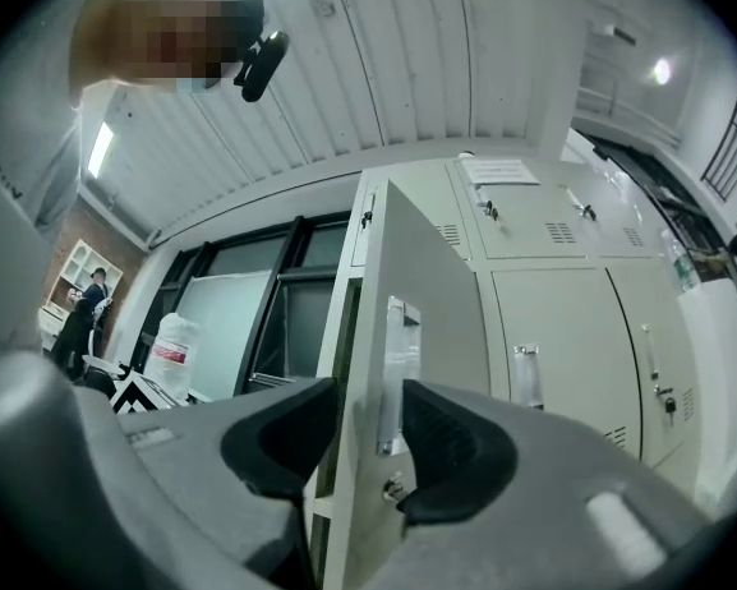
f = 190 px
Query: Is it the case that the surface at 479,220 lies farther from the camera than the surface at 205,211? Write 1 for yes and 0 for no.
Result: 0
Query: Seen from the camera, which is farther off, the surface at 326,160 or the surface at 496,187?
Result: surface at 326,160
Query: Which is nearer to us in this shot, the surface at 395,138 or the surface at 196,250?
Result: surface at 395,138
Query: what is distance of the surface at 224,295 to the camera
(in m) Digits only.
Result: 1.70
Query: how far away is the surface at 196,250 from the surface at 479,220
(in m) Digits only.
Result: 3.65
